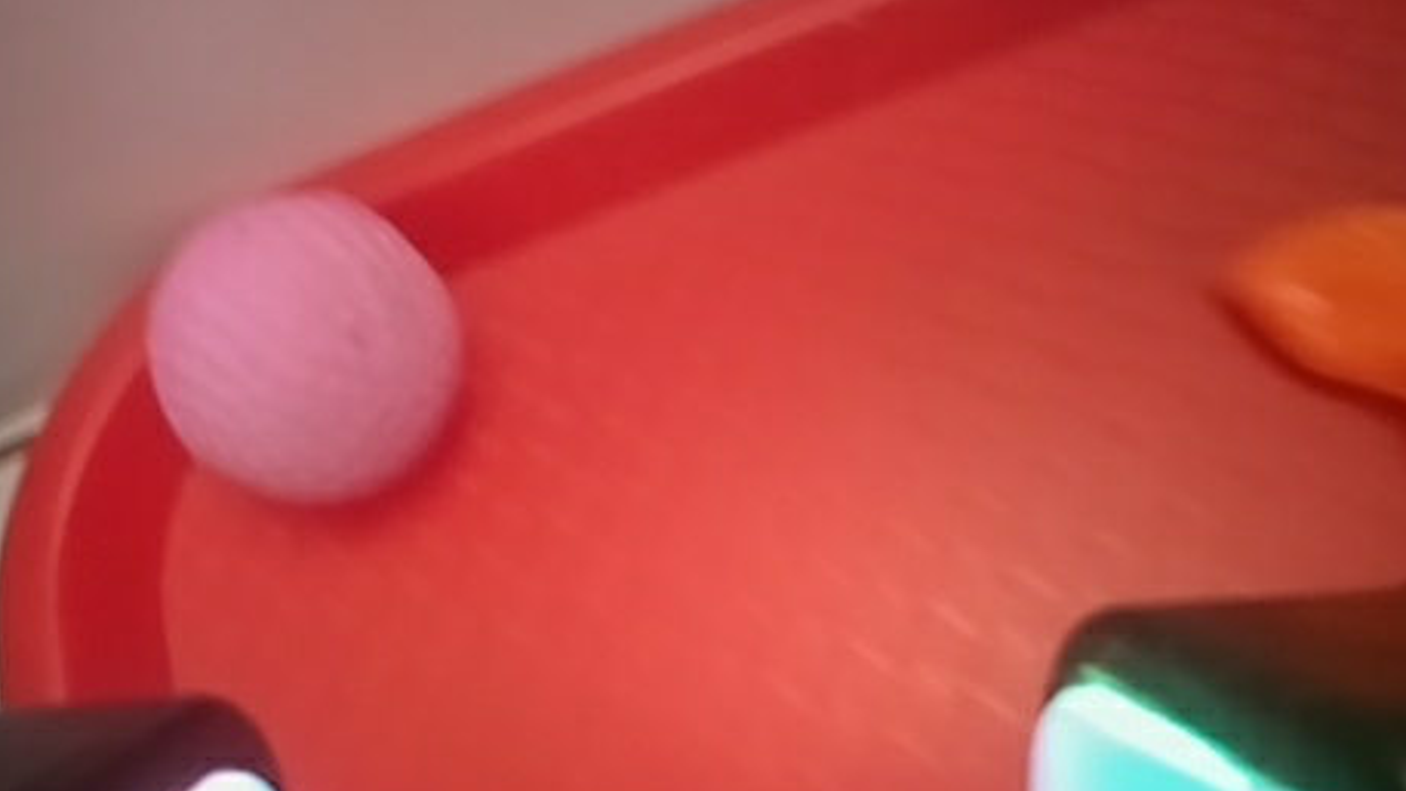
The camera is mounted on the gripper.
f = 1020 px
Q1. Does the ball stretch wider than 70 millimetres? Yes or no?
A1. No.

Q2. From the camera, how far is the ball?
A2. 131 millimetres.

